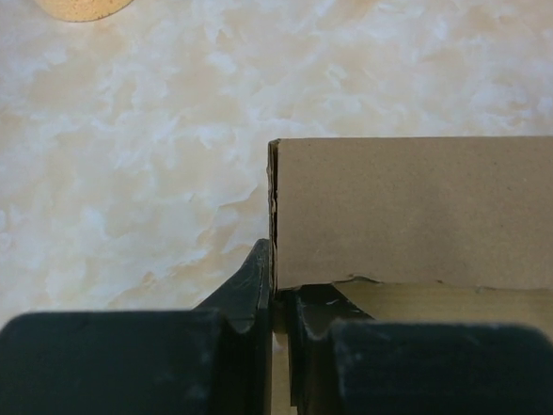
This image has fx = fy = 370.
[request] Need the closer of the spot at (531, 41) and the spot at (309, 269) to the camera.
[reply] The spot at (309, 269), I think.
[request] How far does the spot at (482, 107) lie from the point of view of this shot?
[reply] Roughly 8.8 inches from the viewpoint.
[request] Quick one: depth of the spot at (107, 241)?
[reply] About 8.6 inches from the camera.
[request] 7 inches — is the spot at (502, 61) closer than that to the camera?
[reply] no
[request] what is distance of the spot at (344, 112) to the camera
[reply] 9.2 inches or so.
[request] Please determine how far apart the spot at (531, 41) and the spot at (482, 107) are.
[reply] ~2.5 inches
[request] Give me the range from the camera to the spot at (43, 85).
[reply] About 10.4 inches.
